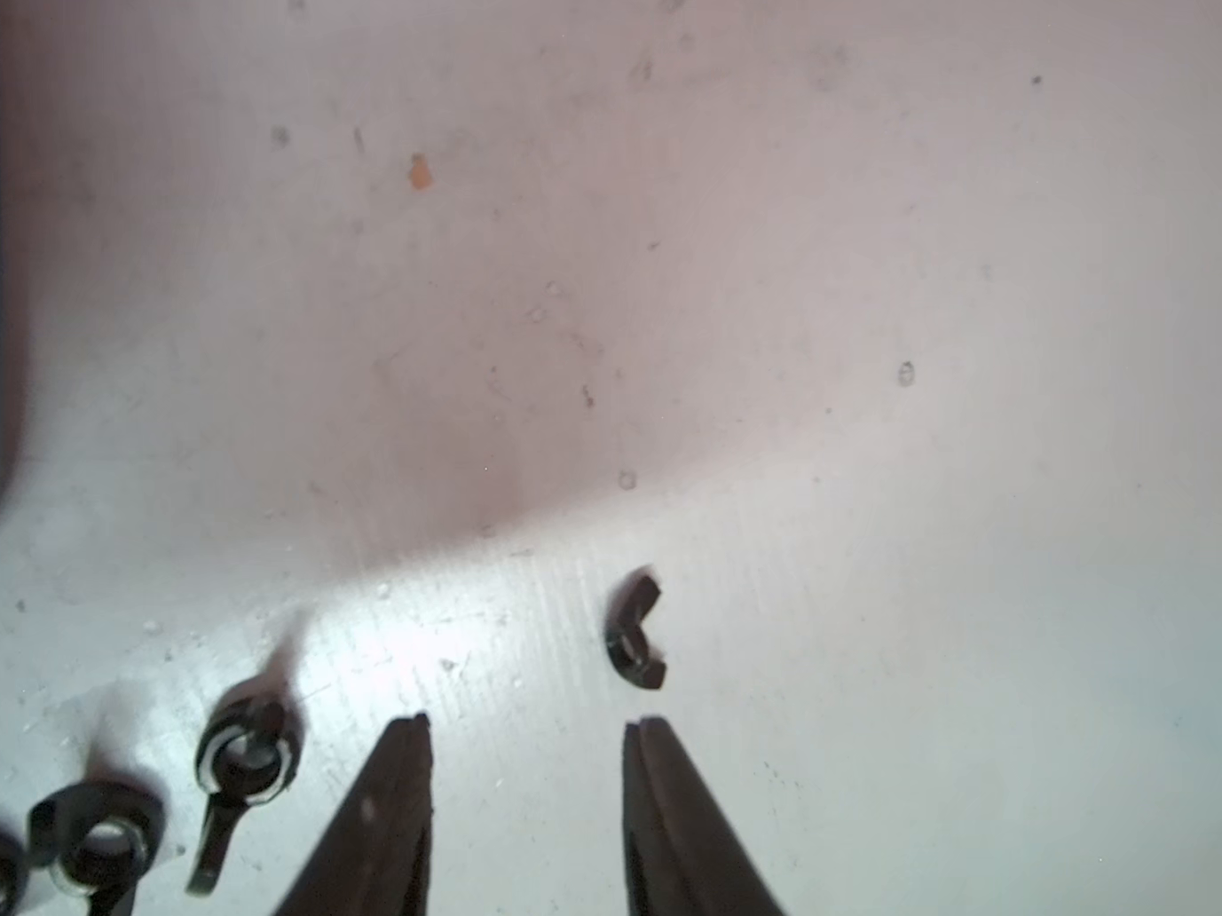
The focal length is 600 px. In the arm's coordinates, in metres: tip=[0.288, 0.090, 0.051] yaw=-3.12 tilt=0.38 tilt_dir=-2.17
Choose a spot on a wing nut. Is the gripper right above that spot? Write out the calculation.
Wing nut: at (634, 632)
Where the gripper would land: (498, 614)
Gap right in the image: about 0.033 m
Gap up in the image: about -0.006 m
Image right, in the arm's axes = (cos(yaw), sin(yaw)) = (cos(-3.12), sin(-3.12)) = (-1.000, -0.022)
Image up, in the arm's axes = (-sin(yaw), cos(yaw)) = (0.022, -1.000)
Move = gap right * image right + gap up * image up = 0.033 * (-1.000, -0.022) + (-0.006) * (0.022, -1.000) = (-0.033, 0.005) m
Target = tip + move = (0.288, 0.090) + (-0.033, 0.005) = (0.255, 0.095) m
Length of the move = sqrt((-0.033)^2 + 0.005^2) = 0.033 m
Lined up (within 0.02 m)? 0.033 >= 0.02, so no
